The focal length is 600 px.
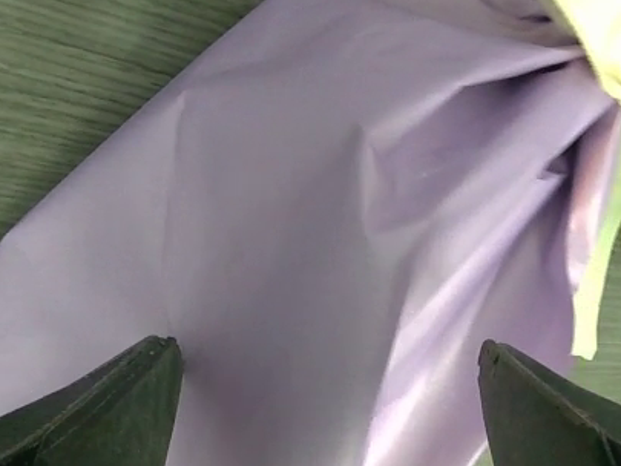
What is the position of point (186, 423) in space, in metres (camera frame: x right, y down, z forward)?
(-0.030, 0.046, 0.144)

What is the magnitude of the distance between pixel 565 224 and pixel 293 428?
0.138 meters

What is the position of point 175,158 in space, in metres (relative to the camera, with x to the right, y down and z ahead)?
(-0.034, -0.019, 0.157)

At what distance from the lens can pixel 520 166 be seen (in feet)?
0.517

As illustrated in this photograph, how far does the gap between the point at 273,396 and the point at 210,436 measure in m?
0.021

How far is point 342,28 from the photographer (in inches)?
5.96

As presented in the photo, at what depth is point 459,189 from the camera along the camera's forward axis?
0.453ft

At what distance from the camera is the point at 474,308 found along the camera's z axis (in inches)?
9.36

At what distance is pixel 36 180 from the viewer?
0.588 feet

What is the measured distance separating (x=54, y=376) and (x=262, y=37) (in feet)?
0.355

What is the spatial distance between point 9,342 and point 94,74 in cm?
7.8

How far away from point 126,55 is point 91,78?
0.012 metres

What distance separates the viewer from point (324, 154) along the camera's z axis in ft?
0.438

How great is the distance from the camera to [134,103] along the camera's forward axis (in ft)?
0.590

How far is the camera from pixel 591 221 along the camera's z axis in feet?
0.703

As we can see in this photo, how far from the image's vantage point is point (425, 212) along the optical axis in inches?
5.16

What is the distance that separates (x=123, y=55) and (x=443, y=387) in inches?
6.74

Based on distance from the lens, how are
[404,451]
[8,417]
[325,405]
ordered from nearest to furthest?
[8,417] < [325,405] < [404,451]

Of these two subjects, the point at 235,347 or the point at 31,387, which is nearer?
the point at 235,347

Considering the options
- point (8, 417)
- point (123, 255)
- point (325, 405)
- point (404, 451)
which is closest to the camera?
point (8, 417)

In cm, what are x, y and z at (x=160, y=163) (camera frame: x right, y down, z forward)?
(-3.8, -1.8, 15.8)

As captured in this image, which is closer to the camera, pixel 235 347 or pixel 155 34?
pixel 235 347

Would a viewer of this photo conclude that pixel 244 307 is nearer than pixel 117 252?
Yes
